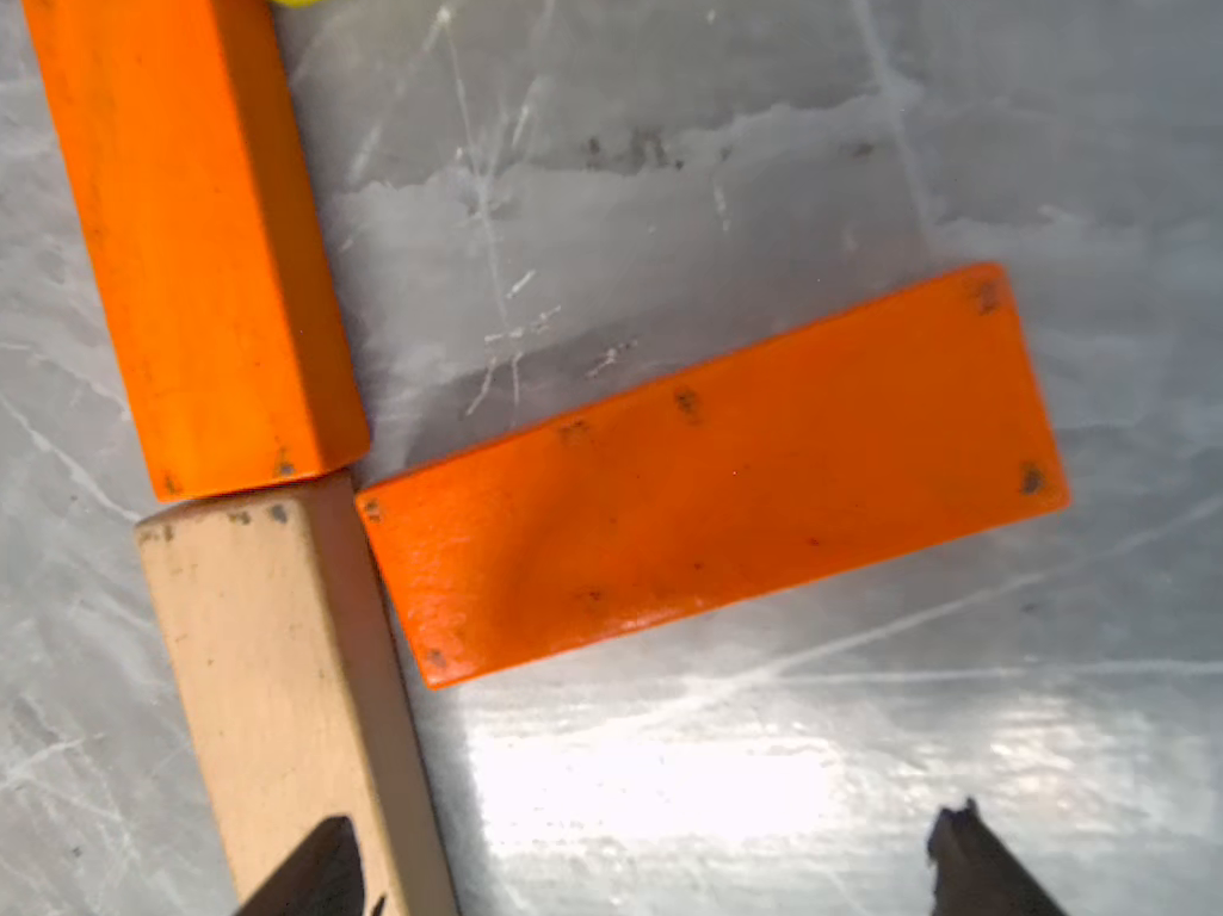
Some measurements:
Tell me how long the skewed orange plank at column 709, row 472 is, end to end. No need to be exact.
Answer: 9 centimeters
Looking at the picture, what's the actual width of the skewed orange plank at column 709, row 472? No need to be exact.
Answer: 3 centimeters
Camera distance of the skewed orange plank at column 709, row 472? No need to be exact.
Answer: 10 centimeters
